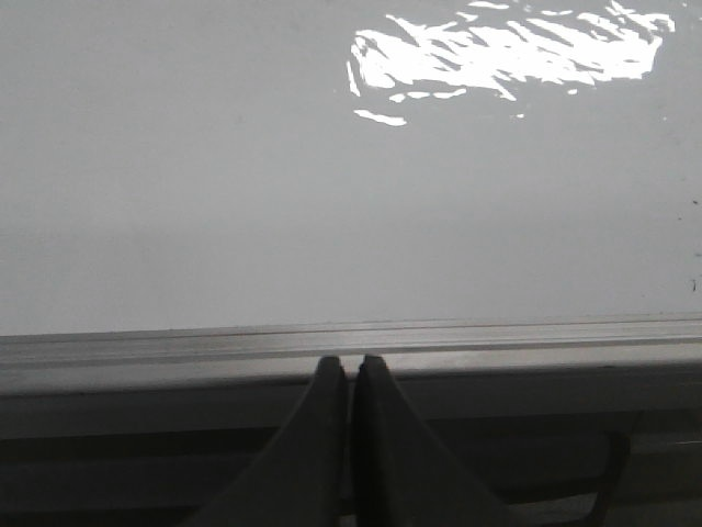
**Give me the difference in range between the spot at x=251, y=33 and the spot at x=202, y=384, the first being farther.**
About 3.2 cm

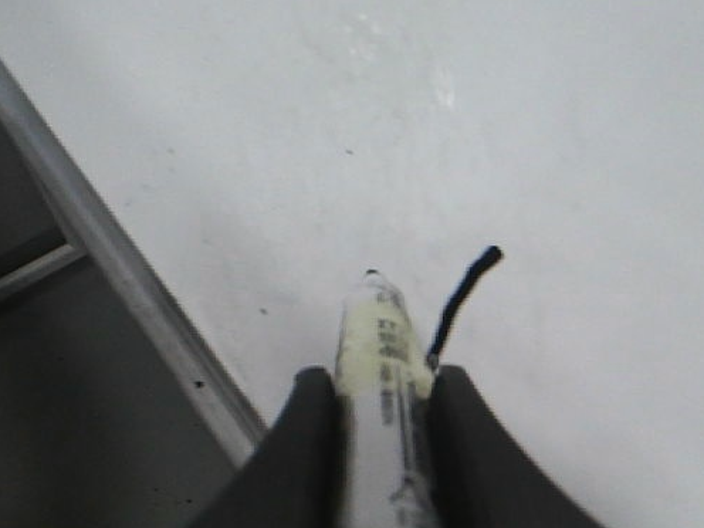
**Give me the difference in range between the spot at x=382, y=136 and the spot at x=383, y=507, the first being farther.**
About 14.3 cm

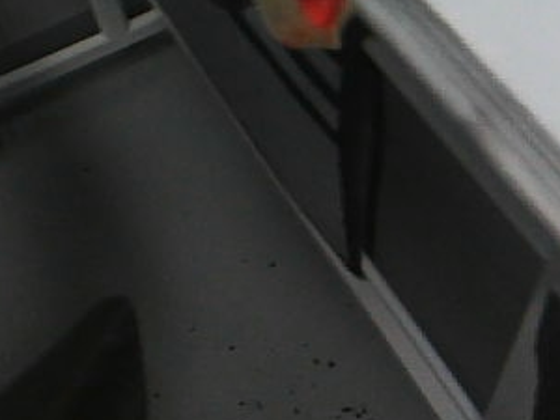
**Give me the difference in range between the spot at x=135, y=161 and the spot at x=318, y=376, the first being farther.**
About 18.0 cm

